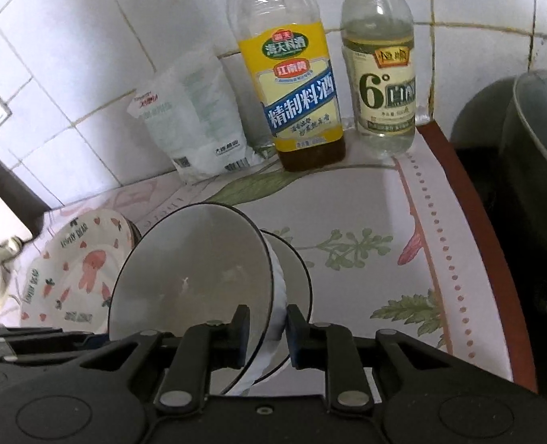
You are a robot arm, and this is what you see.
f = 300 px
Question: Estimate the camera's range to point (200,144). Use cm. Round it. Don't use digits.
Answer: thirty-one centimetres

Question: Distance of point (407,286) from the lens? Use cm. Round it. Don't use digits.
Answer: twenty-two centimetres

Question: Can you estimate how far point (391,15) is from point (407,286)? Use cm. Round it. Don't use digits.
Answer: twenty-three centimetres

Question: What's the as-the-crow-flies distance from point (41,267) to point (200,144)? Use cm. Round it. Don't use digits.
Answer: twenty-seven centimetres

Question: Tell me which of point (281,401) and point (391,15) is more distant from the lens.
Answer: point (391,15)

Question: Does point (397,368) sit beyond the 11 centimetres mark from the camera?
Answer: no

